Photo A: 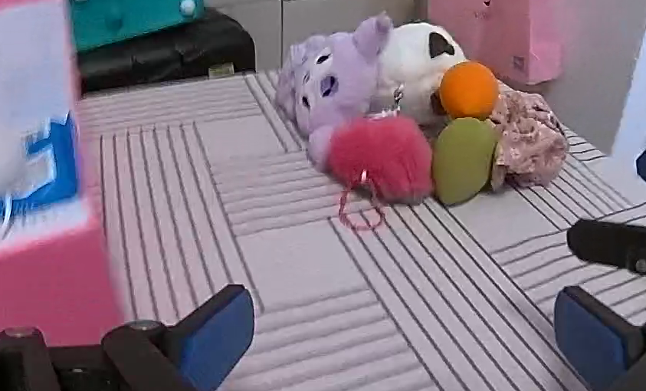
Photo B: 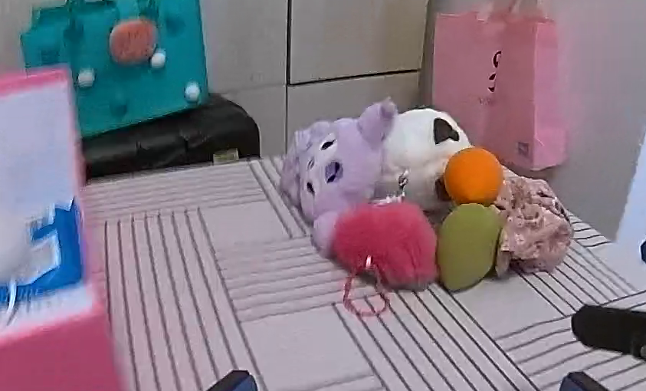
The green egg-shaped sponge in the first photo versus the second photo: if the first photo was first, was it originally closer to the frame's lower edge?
No
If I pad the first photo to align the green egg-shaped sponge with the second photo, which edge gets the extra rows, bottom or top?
Top
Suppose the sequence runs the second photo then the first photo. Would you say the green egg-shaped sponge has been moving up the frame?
Yes
